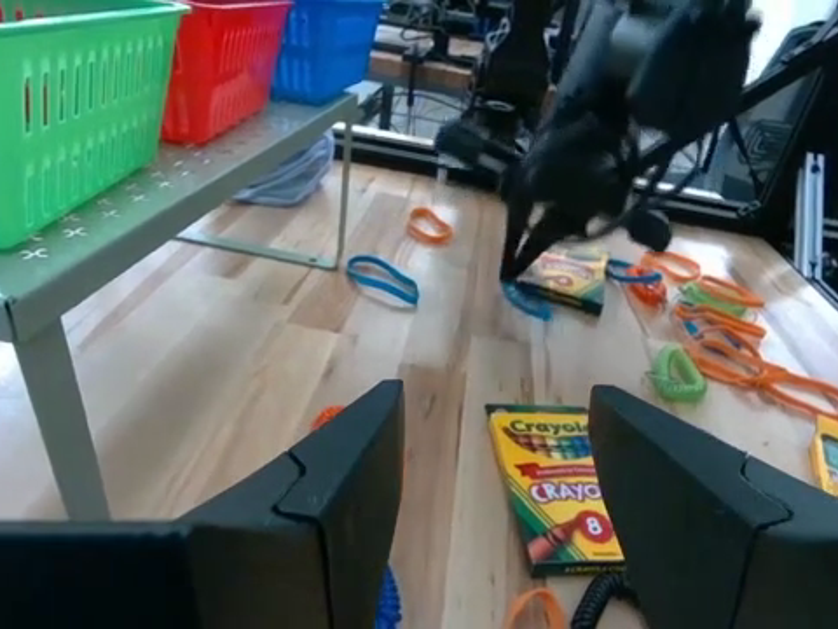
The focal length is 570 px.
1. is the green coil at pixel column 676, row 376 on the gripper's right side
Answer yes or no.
yes
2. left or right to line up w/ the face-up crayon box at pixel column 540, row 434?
right
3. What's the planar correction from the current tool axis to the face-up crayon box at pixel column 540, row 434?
4.2 cm to the right, 11.9 cm down
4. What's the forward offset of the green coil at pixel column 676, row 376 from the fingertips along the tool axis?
28.1 cm
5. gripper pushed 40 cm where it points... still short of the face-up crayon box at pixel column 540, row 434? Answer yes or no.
no
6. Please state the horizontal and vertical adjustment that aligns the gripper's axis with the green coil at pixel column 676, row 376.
15.7 cm to the right, 12.7 cm down
